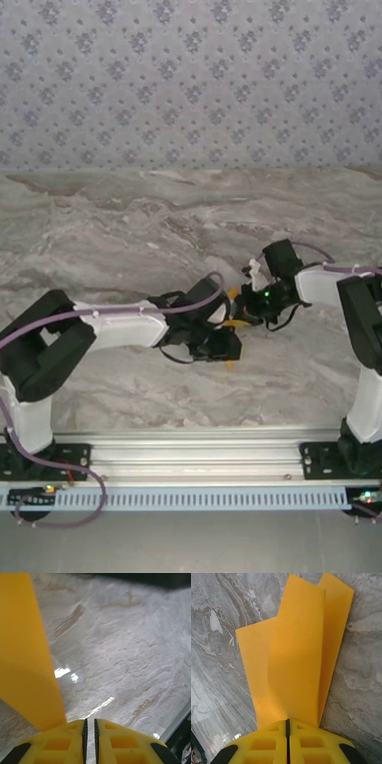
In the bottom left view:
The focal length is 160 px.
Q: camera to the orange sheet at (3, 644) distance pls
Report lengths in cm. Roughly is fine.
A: Looks like 6 cm.
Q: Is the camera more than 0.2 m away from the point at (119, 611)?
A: no
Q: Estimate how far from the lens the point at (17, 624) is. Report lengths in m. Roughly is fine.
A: 0.06 m.
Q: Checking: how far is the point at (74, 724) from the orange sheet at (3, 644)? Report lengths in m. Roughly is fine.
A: About 0.05 m.
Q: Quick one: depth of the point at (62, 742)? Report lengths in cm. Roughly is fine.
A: Around 7 cm.
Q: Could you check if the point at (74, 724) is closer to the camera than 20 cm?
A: yes
